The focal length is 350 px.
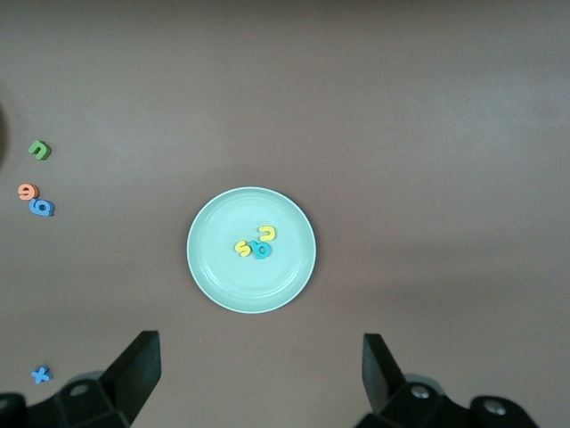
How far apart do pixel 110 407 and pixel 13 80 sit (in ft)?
2.048

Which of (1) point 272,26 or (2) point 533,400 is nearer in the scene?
(1) point 272,26

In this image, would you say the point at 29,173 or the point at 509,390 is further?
the point at 509,390

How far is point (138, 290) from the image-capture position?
1.853 ft

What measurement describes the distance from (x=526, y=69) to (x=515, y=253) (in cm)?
29.0

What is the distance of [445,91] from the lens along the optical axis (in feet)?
1.749

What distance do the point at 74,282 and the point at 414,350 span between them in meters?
0.577

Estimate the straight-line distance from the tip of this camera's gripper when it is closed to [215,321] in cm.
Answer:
43.7

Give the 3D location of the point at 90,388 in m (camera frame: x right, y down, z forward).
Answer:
(-0.062, 0.054, 0.107)

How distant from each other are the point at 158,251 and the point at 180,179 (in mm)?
122

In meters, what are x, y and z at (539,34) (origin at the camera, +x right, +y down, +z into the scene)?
(0.386, -0.278, 0.524)

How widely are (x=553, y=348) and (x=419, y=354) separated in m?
0.227

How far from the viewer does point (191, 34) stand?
1.718 feet

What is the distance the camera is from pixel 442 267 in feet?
1.842

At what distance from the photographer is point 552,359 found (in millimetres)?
578

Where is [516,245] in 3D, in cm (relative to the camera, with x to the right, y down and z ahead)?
(37.4, 4.9, 55.8)

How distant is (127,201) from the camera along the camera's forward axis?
550 mm

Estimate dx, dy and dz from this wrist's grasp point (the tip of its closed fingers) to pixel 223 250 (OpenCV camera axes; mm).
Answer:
(-92, -4, 388)

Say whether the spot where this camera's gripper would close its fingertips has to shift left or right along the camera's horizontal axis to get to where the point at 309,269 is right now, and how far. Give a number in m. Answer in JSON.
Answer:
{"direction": "right", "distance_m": 0.046}

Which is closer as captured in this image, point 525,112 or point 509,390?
point 525,112

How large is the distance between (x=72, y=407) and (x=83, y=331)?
56.8cm

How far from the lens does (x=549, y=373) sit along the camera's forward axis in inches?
22.82

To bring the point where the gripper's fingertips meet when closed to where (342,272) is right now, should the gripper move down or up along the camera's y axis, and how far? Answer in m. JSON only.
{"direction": "down", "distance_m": 0.033}

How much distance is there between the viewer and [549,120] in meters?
0.538

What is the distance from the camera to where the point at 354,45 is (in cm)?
52.6
